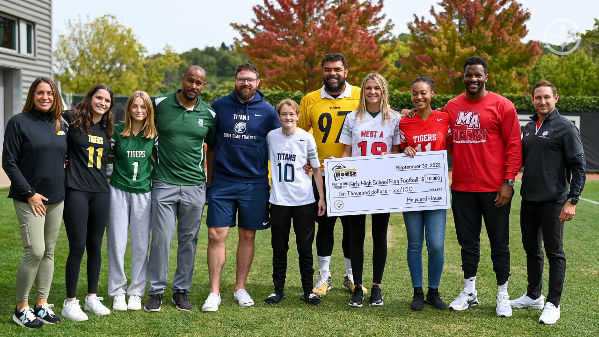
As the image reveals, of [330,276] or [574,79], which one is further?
[574,79]

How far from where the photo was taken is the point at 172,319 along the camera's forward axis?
14.7ft

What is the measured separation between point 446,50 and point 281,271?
19859 mm

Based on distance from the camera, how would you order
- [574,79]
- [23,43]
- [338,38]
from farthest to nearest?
[574,79]
[338,38]
[23,43]

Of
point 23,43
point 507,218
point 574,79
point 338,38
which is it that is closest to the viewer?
point 507,218

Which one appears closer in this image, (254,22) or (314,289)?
(314,289)

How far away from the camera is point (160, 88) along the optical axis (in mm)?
39969

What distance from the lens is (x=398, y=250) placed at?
7.48 m

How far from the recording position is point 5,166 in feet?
13.4

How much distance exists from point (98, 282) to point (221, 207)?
185 centimetres

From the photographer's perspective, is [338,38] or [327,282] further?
[338,38]

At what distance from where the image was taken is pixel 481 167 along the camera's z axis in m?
4.62

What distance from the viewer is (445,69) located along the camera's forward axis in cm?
2286

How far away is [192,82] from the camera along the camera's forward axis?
4.74m

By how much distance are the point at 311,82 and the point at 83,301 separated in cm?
1812

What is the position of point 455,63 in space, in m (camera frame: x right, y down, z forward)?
(6.71, -4.51, 22.55)

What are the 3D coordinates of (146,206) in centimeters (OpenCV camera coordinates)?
(-139, 34, 474)

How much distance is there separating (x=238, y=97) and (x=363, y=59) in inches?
709

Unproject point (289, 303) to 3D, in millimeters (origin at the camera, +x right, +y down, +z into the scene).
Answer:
(-96, 1291, 5000)

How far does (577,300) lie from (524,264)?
60.0 inches

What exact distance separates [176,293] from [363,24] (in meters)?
20.2

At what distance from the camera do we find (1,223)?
885 centimetres

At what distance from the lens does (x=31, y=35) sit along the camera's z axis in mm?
16109
